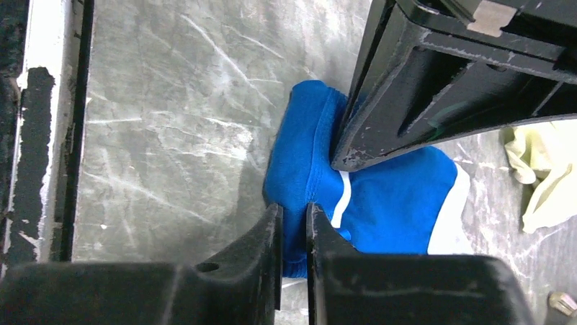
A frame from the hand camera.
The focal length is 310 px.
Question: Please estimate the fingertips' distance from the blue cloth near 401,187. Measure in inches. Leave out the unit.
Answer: 3.0

